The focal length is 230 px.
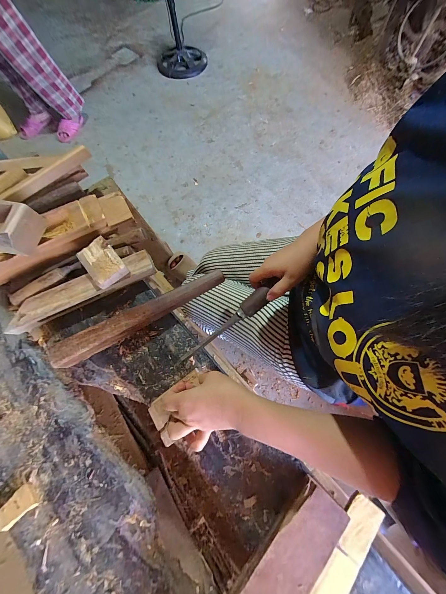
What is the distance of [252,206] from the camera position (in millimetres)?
1352

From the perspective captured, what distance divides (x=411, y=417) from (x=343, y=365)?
62mm

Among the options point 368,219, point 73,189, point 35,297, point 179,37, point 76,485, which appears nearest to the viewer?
point 368,219

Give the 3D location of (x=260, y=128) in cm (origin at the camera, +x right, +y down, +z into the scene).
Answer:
(28.4, -123.9, 155.5)

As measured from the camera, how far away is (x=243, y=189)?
138.4 centimetres

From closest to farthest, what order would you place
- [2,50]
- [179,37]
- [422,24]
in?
[2,50], [422,24], [179,37]

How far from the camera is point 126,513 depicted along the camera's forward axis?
16.15 inches

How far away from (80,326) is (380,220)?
53.1 centimetres

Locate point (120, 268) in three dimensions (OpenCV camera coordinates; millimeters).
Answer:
(-193, -61, 457)

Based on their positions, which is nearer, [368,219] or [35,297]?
[368,219]

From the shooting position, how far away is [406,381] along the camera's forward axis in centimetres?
17.9

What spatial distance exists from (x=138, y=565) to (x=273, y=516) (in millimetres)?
211

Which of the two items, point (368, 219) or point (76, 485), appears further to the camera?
point (76, 485)

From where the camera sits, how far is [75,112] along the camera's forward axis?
144.4 cm

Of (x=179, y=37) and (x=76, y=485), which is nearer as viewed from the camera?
(x=76, y=485)

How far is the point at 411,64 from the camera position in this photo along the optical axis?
135.4 centimetres

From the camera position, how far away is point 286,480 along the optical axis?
0.404m

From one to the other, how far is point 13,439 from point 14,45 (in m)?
1.666

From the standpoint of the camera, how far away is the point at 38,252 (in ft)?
1.607

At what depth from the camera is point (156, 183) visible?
1430 millimetres

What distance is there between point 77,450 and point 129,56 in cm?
246.5

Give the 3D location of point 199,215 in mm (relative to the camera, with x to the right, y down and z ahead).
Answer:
(-125, -500, 1347)

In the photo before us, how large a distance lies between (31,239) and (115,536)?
52.9 centimetres
